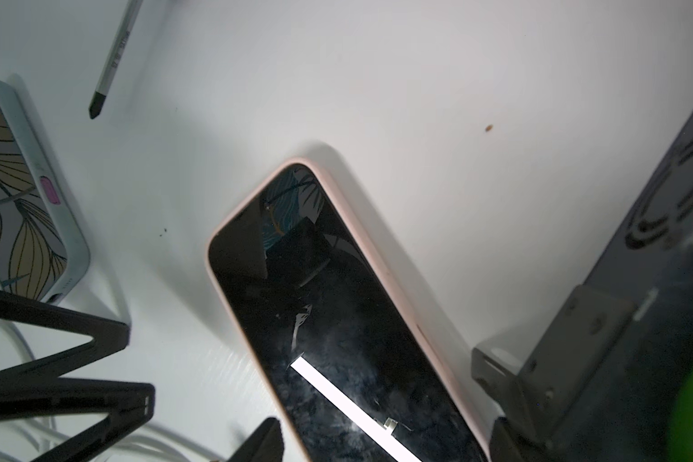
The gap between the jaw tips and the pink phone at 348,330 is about 1.8 inches.
